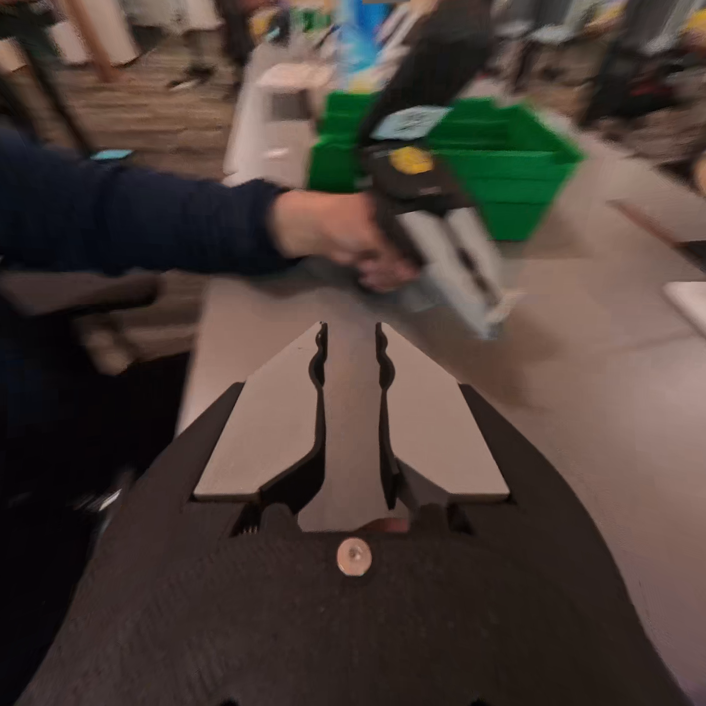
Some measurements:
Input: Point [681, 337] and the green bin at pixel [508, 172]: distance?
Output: 23.4 centimetres
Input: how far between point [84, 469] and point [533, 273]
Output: 49.5 centimetres
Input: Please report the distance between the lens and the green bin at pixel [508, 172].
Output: 30.8 centimetres
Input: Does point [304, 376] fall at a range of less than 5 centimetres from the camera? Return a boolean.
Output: false
